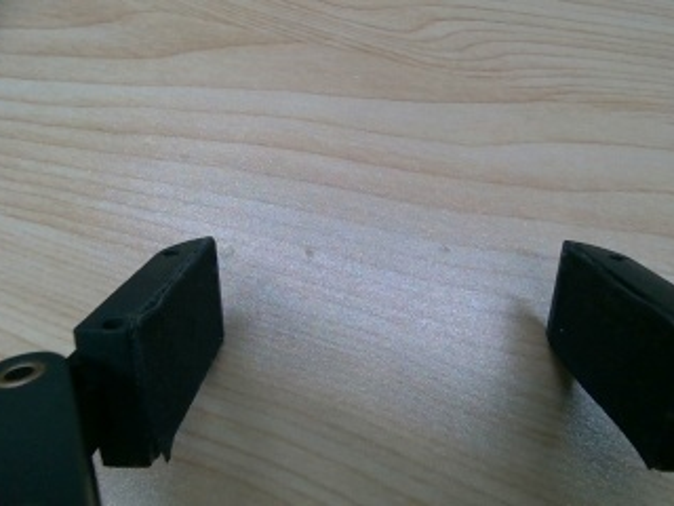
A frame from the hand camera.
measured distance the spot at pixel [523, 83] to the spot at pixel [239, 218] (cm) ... 10
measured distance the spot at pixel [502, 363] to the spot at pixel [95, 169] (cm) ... 12
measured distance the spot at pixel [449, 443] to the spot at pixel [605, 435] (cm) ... 3
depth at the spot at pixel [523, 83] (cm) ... 14
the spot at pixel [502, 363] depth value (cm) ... 10
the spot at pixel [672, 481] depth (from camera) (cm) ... 8
